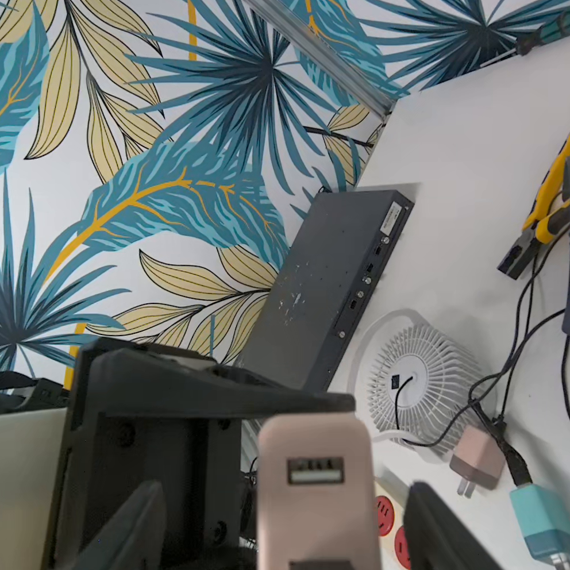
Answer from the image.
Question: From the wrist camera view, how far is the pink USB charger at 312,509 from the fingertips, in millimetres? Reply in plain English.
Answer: Right now, the pink USB charger at 312,509 is 17 mm from the gripper tips.

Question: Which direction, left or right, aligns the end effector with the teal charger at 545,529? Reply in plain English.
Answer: From the hand's current position, the teal charger at 545,529 is to the right.

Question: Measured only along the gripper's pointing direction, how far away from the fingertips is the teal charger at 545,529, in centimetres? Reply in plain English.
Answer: Along the gripper's pointing direction, the teal charger at 545,529 lies ahead of the fingertips by 12.3 cm.

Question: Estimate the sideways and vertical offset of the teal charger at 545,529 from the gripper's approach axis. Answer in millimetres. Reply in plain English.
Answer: The alignment correction needed for the teal charger at 545,529 in the gripper frame is 198 mm right and 201 mm down.

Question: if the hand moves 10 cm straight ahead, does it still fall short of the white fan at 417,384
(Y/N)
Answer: Y

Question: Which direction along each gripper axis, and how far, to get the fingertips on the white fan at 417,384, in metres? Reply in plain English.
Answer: The fingertips will meet the white fan at 417,384 after a gripper-frame move of 0.143 m right, 0.191 m down and 0.266 m forward.

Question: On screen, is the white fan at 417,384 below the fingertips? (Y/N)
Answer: N.

